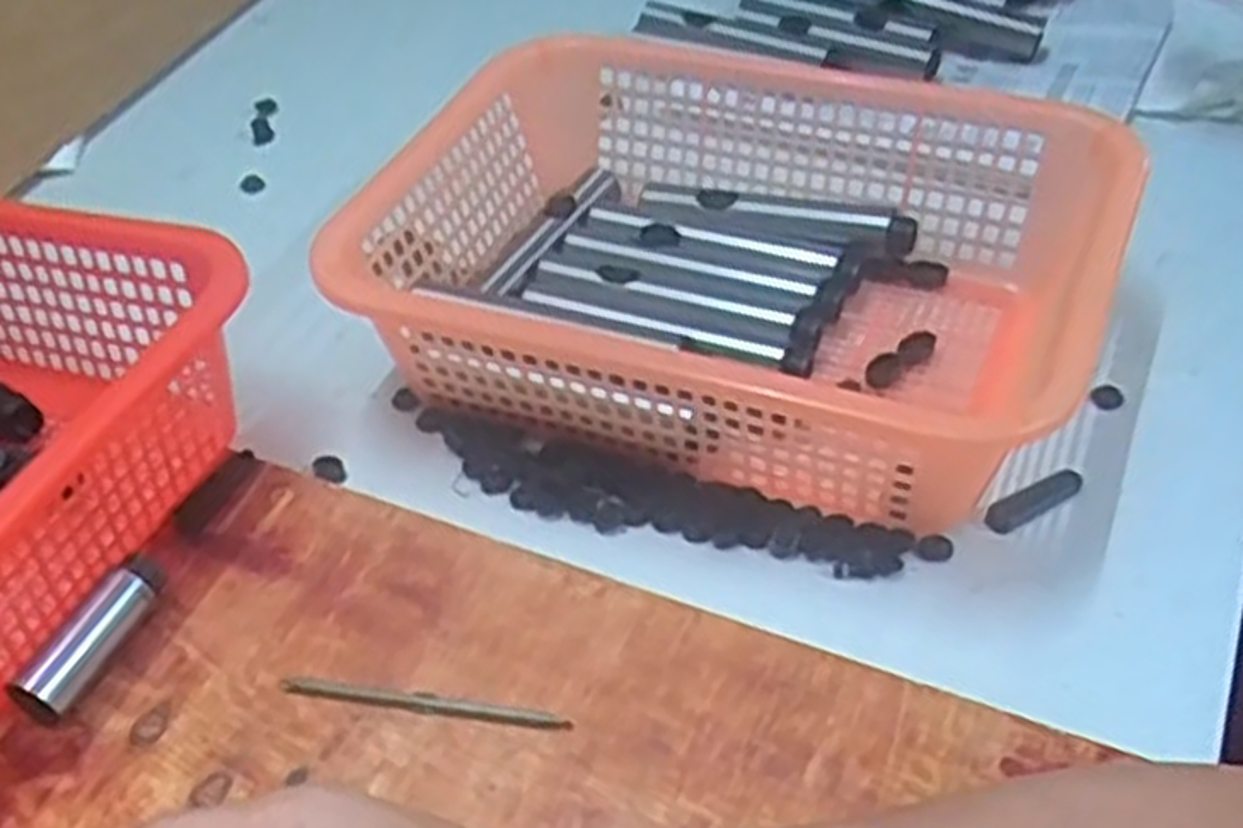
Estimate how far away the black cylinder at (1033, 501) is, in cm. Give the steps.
Edge pixels: (985, 525), (1082, 476)
True size ≈ 4.8 cm
Apparent size = √((1082 - 985)² + (525 - 476)²) = 109 px
Focal length ≈ 1220 px
Depth = focal length · true size / apparent size = 1220 · 4.8 / 109 = 53.7 cm
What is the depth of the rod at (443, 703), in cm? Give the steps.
Edge pixels: (280, 685), (571, 724)
True size ≈ 11.5 cm
Apparent size = √((571 - 280)² + (724 - 685)²) = 294 px
Depth = focal length · true size / apparent size = 1220 · 11.5 / 294 = 47.7 cm
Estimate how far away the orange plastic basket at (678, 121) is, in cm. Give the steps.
Edge pixels: (362, 188), (1093, 382)
True size ≈ 36.2 cm
Apparent size = √((1093 - 362)² + (382 - 188)²) = 756 px
Depth = focal length · true size / apparent size = 1220 · 36.2 / 756 = 58.4 cm
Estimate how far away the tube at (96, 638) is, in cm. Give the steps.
Edge pixels: (159, 566), (27, 711)
True size ≈ 7.9 cm
Apparent size = √((159 - 27)² + (711 - 566)²) = 196 px
Depth = focal length · true size / apparent size = 1220 · 7.9 / 196 = 49.2 cm
